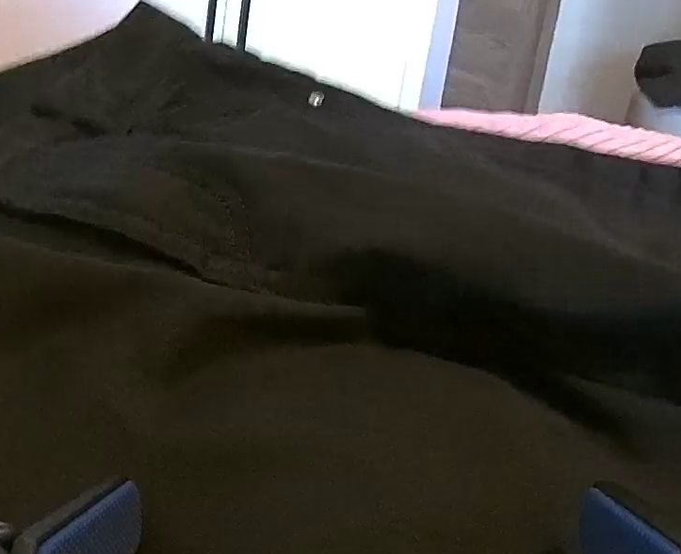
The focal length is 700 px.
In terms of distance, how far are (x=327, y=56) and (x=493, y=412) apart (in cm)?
129.7

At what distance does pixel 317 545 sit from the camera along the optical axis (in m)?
0.148

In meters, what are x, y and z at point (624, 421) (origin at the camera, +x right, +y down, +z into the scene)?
(0.085, 0.042, 0.199)

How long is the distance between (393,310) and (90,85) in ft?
0.737

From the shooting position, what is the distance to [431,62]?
5.025 ft

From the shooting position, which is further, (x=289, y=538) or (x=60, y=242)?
(x=60, y=242)

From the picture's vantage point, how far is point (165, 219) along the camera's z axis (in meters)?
0.239

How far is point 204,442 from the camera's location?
0.168 metres

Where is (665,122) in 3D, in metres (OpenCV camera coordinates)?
(0.887, -0.437, 1.794)

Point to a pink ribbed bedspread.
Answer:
(589,131)

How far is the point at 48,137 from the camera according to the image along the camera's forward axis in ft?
1.009

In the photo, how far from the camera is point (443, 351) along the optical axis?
0.724ft

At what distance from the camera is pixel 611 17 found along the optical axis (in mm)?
2431

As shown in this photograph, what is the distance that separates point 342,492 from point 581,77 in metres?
2.728

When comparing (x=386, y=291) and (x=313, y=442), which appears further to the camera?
(x=386, y=291)

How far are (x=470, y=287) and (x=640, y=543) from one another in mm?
115

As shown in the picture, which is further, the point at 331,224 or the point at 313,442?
the point at 331,224

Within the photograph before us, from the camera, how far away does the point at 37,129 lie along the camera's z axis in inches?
12.27
